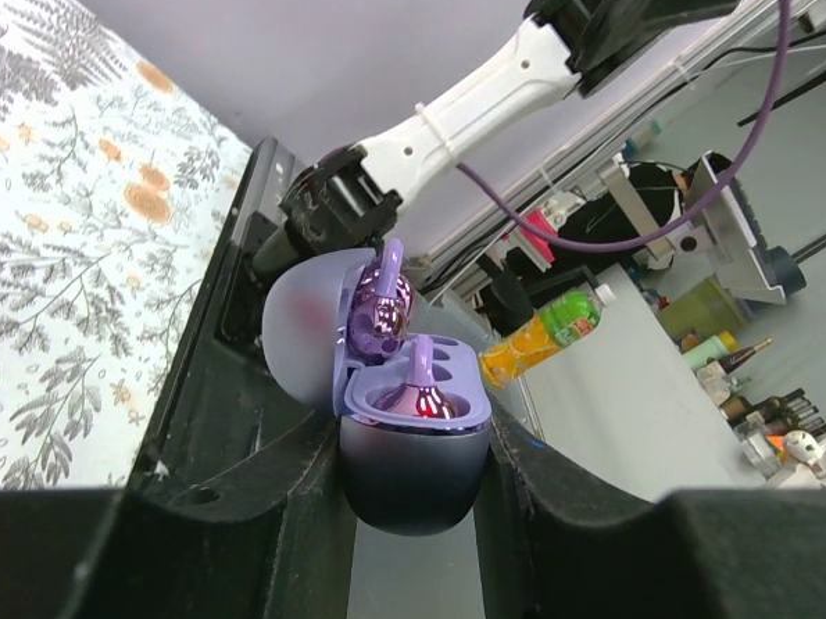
hmm, the floral cloth @ (115, 174)... left of my hand or right? Answer in a sentence.
Relative to the end effector, the floral cloth @ (115, 174) falls on the left.
What forward advance puts the fingertips level with the floral cloth @ (115, 174)? Answer in a sentence.
Projected onto the approach axis, the distance from the fingertips to the floral cloth @ (115, 174) comes to 29.1 centimetres.
distance gripper fingertips→the lavender charging case @ (411, 468)? Answer in a sentence.
Measured from the fingertips, the lavender charging case @ (411, 468) is 6.0 centimetres away.
